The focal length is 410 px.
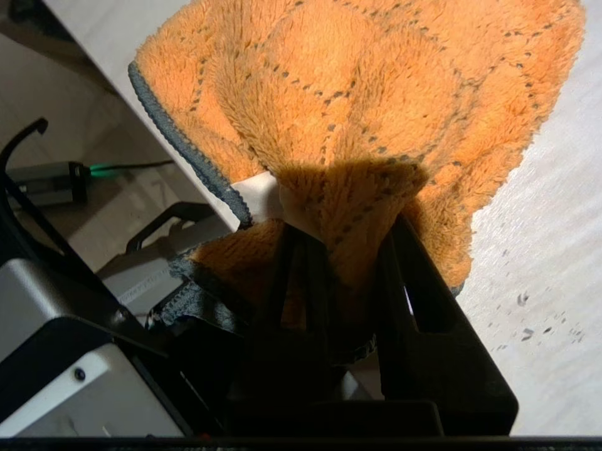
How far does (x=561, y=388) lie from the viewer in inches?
6.75

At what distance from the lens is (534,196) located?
171 mm

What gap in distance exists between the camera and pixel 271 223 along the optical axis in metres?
0.123

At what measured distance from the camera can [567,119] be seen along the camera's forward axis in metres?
0.169

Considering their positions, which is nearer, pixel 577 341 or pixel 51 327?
pixel 577 341

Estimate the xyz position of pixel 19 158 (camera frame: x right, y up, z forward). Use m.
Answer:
(-0.725, 0.173, 1.059)

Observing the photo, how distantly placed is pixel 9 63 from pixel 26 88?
0.247ft

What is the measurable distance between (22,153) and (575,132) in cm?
122.6

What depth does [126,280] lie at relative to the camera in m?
0.763

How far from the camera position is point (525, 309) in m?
0.173

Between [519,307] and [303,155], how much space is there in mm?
126

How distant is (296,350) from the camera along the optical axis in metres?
0.077

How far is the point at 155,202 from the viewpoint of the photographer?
102.3cm

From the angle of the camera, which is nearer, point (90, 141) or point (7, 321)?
point (7, 321)

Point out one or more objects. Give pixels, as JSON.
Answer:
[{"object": "cloth", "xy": [352, 113]}]

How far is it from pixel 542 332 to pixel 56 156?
1.161 metres

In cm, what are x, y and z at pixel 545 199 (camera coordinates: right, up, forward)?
(10.7, 1.1, 17.1)

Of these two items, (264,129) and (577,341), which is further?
(577,341)
